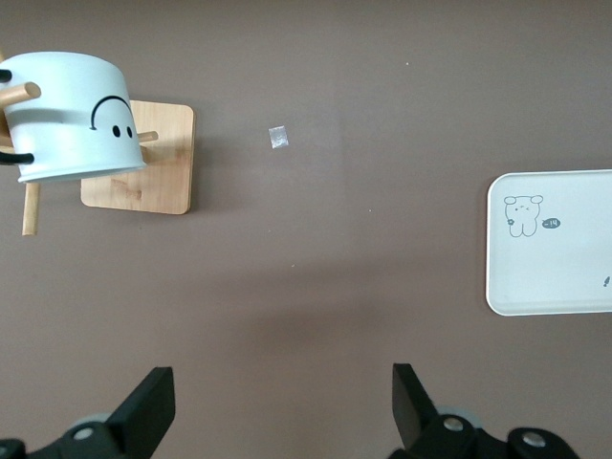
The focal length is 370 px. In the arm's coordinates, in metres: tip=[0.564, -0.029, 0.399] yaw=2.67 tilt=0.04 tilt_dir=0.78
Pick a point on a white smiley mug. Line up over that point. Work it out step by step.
White smiley mug: at (70, 116)
Spot straight below the gripper: (305, 241)
Offset right in the picture ≈ -0.163 m
Offset up in the picture ≈ 0.138 m
Picture right, in the arm's axes = (cos(yaw), sin(yaw)) = (cos(2.67), sin(2.67)) = (-0.891, 0.454)
Picture up, in the arm's axes = (-sin(yaw), cos(yaw)) = (-0.454, -0.891)
Move = offset right · picture right + offset up · picture up = -0.163 · (-0.891, 0.454) + 0.138 · (-0.454, -0.891) = (0.083, -0.197) m
Goal = tip + move = (0.564, -0.029) + (0.083, -0.197) = (0.647, -0.226) m
Length of the move = √(0.083² + (-0.197)²) = 0.214 m
Lined up before moving (within 0.02 m)? 0.214 ≥ 0.02, so no
